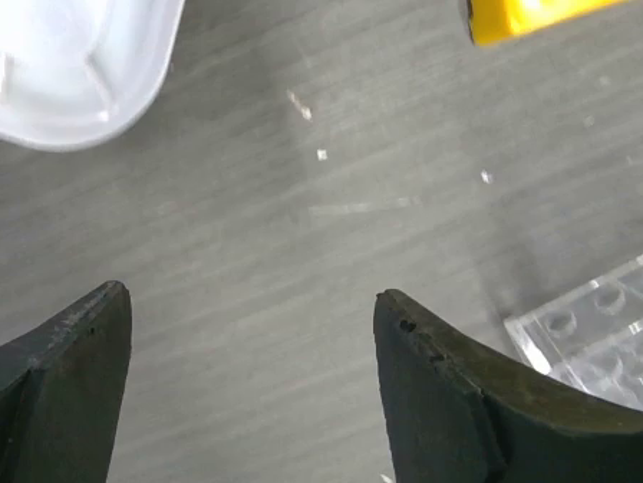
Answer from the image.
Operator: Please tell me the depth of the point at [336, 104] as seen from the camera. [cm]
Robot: 19.3
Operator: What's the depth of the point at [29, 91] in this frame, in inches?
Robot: 6.4
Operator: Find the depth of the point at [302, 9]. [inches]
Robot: 7.0
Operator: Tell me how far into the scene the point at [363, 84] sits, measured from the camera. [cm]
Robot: 19.1
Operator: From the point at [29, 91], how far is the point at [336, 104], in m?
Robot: 0.090
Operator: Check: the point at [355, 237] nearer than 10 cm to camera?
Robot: Nope.
